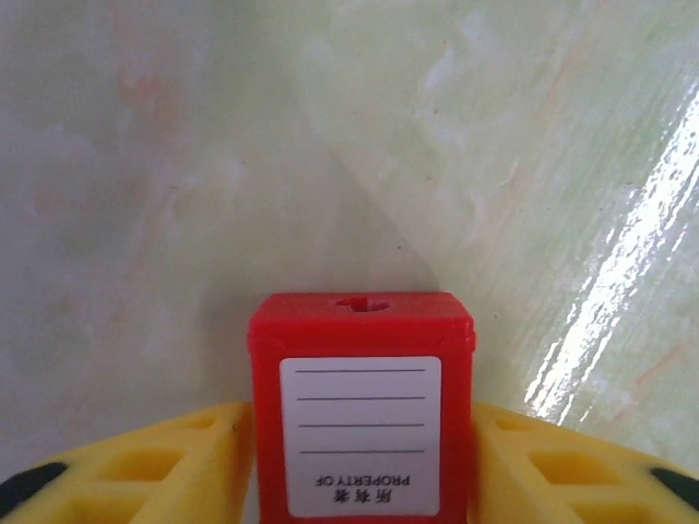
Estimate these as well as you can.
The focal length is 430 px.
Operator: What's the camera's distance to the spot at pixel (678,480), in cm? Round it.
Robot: 6 cm
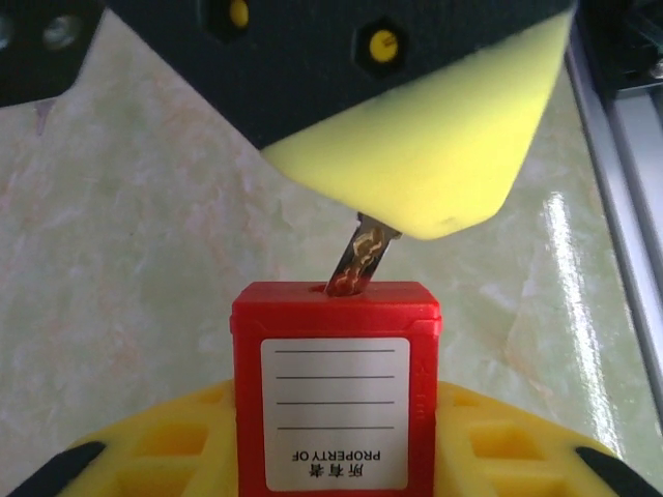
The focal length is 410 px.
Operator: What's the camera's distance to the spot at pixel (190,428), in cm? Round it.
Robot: 7 cm
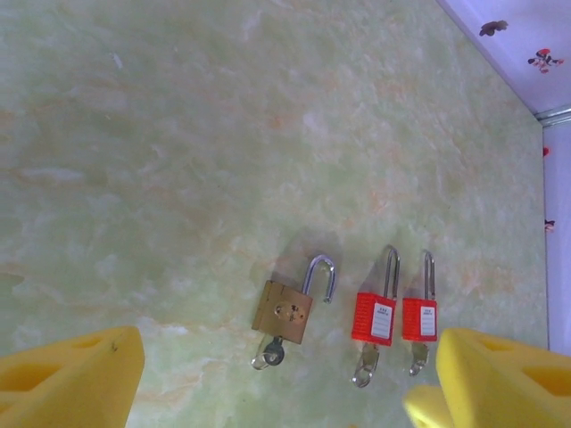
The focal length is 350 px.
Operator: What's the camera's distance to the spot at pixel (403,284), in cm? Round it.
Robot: 40 cm
